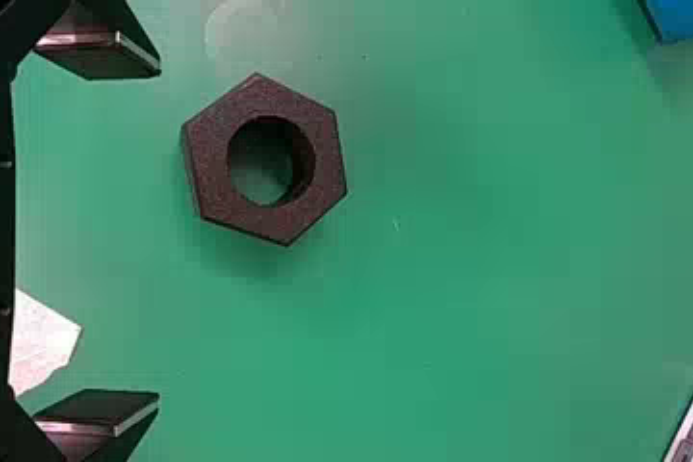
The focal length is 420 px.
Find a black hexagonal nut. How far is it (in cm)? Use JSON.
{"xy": [260, 101], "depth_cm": 23.4}
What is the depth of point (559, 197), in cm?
40.5
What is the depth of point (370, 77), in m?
0.32
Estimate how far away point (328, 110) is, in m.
0.25
